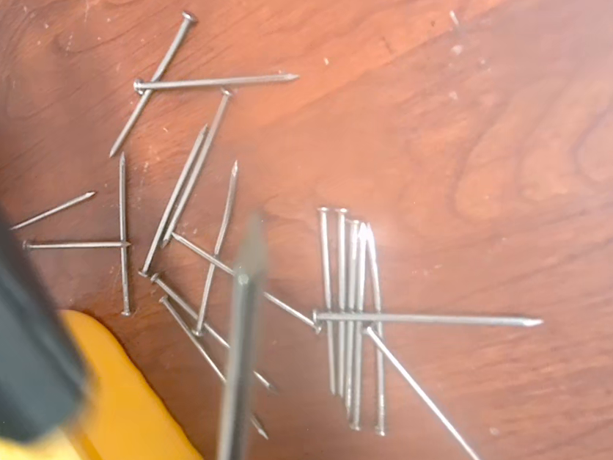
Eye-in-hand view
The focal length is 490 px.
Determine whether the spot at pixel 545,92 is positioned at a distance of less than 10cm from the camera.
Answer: no
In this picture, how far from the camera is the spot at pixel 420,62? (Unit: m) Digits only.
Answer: 0.176
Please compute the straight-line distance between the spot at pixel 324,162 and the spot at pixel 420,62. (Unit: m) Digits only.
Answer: 0.047
